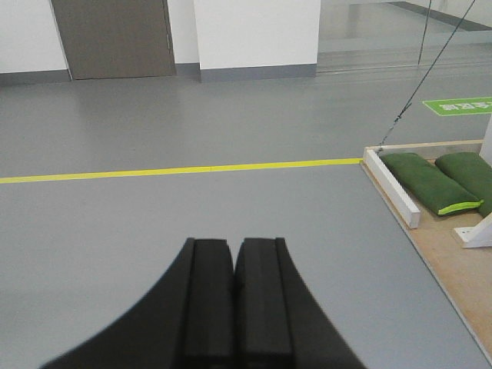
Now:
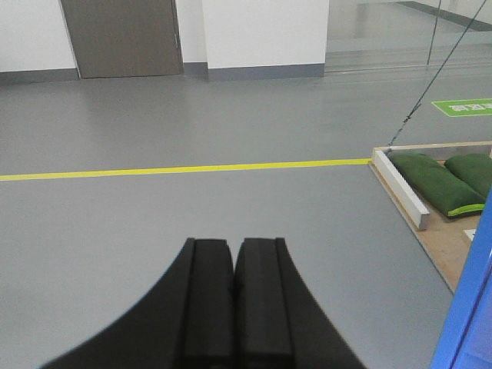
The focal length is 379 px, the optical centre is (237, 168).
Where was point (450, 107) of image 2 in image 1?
[441, 106]
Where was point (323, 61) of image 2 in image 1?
[315, 61]
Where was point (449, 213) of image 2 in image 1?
[439, 211]
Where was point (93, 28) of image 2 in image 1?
[84, 29]
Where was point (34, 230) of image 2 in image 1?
[26, 233]
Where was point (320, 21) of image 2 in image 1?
[311, 22]
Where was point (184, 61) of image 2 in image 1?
[177, 61]
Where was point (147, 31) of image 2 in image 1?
[139, 32]
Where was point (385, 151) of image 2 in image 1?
[376, 151]
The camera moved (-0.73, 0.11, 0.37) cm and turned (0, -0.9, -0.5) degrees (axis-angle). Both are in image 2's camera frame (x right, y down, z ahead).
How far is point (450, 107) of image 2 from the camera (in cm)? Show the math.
Match in image 1: (441, 106)
Lens distortion: small
Corrected for the turn = (441, 106) rotated by (0, 0.9, 0.5) degrees = (449, 107)
Disparity in x = 449 - 450 = -1 px, too small to triangulate
Estimated depth ~ 246.7 cm
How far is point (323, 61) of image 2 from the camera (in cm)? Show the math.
Match in image 1: (315, 61)
Lens distortion: small
Corrected for the turn = (315, 61) rotated by (0, 0.9, 0.5) degrees = (322, 61)
Disparity in x = 322 - 323 = -1 px, too small to triangulate
Estimated depth ~ 308.5 cm
